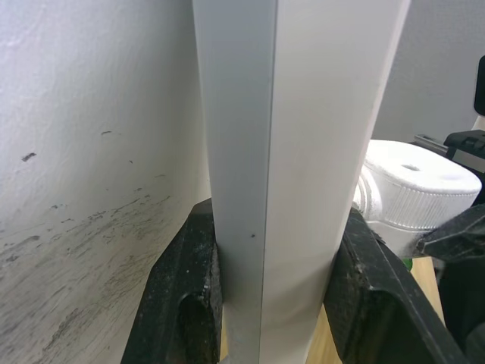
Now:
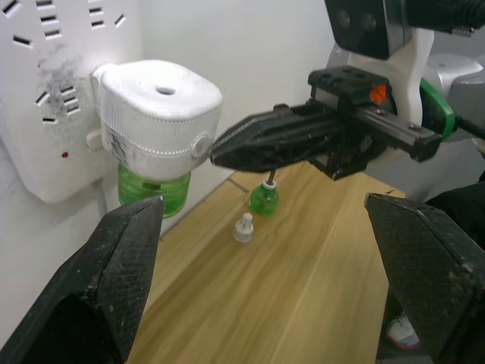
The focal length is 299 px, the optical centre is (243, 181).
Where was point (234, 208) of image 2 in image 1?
hidden
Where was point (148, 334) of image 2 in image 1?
out of view
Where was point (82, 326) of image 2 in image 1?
on the gripper
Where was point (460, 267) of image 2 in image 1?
on the gripper
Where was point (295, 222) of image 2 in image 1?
hidden
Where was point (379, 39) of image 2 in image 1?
out of view
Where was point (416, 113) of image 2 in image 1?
out of view
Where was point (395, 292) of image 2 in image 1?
on the gripper
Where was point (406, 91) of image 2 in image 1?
out of view
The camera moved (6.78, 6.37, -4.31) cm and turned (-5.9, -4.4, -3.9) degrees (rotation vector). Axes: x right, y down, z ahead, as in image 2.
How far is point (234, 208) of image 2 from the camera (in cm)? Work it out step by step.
In image 1: hidden, so can't triangulate
Depth by eye ≈ 45.0 cm
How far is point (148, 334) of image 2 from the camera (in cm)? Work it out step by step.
In image 1: out of view, so can't triangulate
Depth by eye ≈ 30.3 cm
